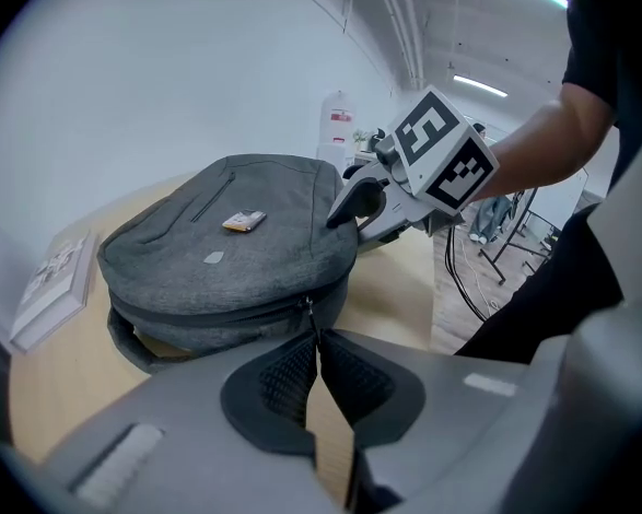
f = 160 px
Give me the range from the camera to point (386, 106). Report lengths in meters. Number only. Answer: 2.209
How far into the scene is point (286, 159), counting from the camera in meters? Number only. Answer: 0.373
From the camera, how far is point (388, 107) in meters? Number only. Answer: 2.300
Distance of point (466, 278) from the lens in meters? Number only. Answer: 1.344
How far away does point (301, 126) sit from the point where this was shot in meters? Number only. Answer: 1.057
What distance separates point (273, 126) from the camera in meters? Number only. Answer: 0.869
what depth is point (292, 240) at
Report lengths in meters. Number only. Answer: 0.210
